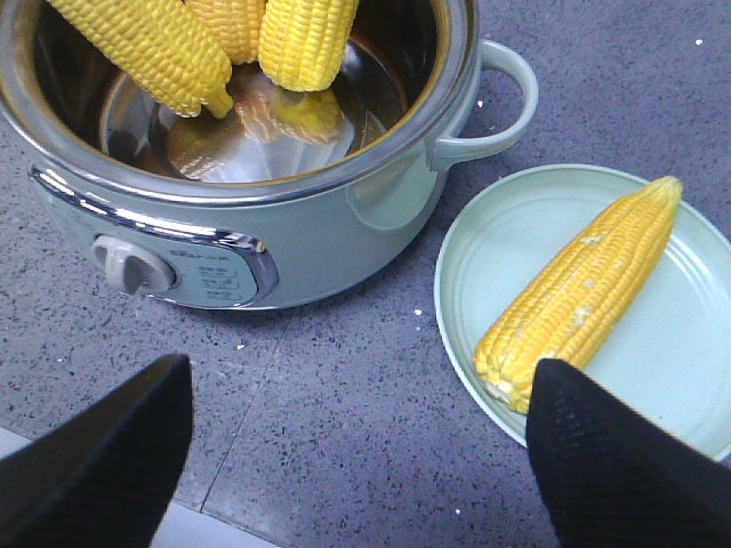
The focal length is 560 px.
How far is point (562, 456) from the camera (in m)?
0.104
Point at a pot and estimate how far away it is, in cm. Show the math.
Location: (237, 236)
Endpoints: (34, 154), (491, 154)
Apparent size = 491 − 34 = 457 px
Physical size ≈ 20.2 cm
Depth = focal length × physical size / apparent size = 560 × 20.2 / 457 = 24.8 cm
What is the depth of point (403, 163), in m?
0.257
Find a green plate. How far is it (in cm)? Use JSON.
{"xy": [664, 362], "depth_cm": 34.2}
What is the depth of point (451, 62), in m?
0.279
